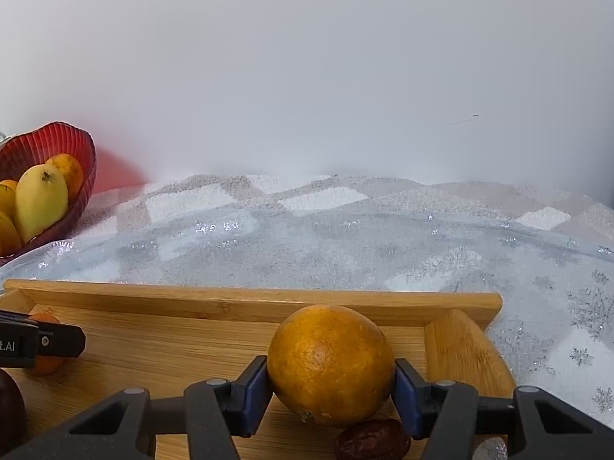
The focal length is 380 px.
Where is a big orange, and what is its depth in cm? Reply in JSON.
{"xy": [330, 371], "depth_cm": 11.5}
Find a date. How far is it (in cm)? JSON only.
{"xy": [371, 440], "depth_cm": 13.2}
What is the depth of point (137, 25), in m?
0.362
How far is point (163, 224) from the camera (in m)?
0.350
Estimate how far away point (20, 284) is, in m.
0.235
